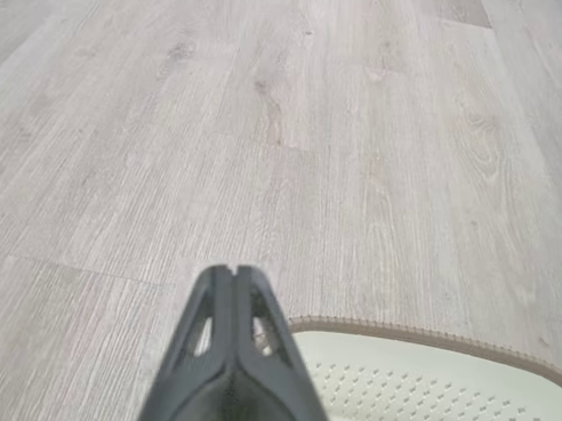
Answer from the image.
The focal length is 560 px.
Q: Would you say the point at (112, 49) or the basket at (468, 393) is farther from the camera? Use a full sentence.
A: Of the pair the point at (112, 49) and the basket at (468, 393), the one farther out is the point at (112, 49).
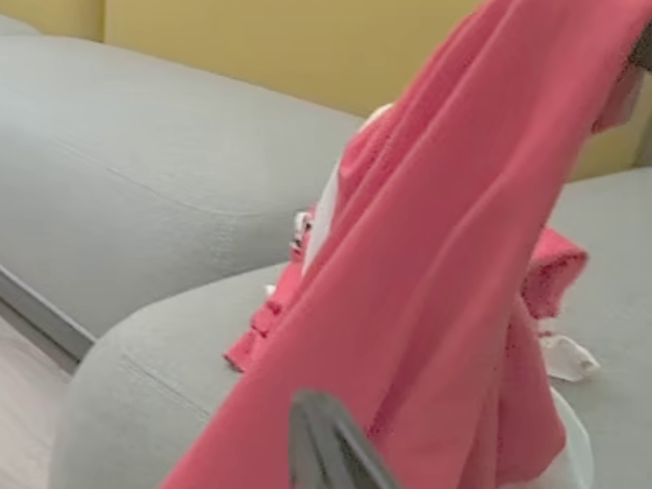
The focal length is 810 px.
Q: Would you say the point at (162, 30) or the red garment at (420, 295) is farther from the camera? Use a full sentence.
A: Of the pair the point at (162, 30) and the red garment at (420, 295), the one farther out is the point at (162, 30).
